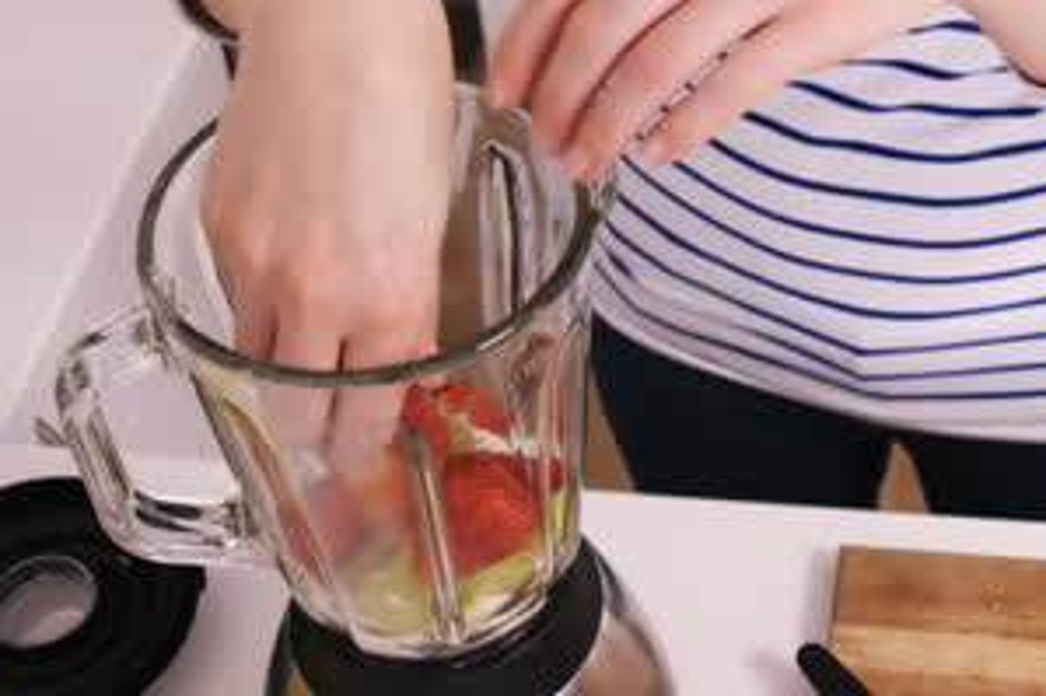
Planning a pinch grasp on the strawberry at column 488, row 508: how wide is it? -> I'd say 1.2 inches.
Tell me the distance from the viewpoint to the blender pitcher handle at column 110, row 466. -> I'd say 37.1 inches.
Let me know the depth of the strawberry at column 488, row 508. -> 37.1 inches or so.
